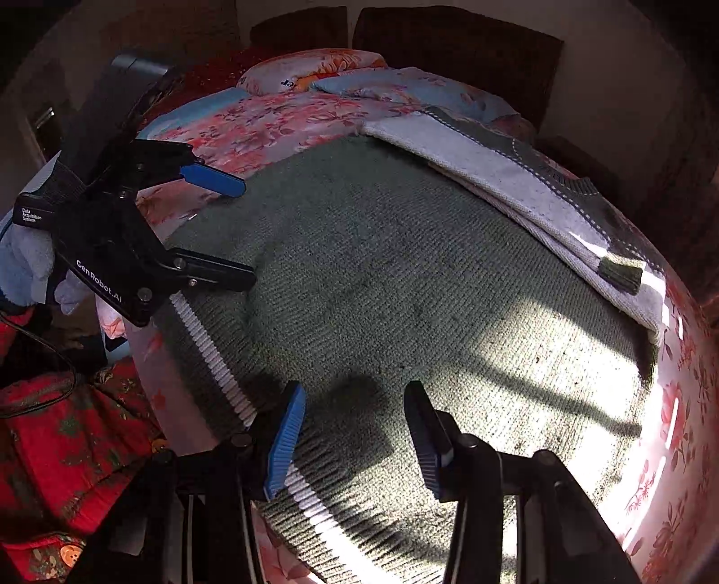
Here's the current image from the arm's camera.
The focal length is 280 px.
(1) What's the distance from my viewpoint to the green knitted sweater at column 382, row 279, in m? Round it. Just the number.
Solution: 0.18
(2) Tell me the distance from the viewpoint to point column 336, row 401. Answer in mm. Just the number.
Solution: 142
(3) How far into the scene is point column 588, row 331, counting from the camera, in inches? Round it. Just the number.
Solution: 6
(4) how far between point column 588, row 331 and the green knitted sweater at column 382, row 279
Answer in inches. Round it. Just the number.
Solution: 7
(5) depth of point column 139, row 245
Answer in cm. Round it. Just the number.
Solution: 10
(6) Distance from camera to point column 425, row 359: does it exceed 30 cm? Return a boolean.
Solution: false
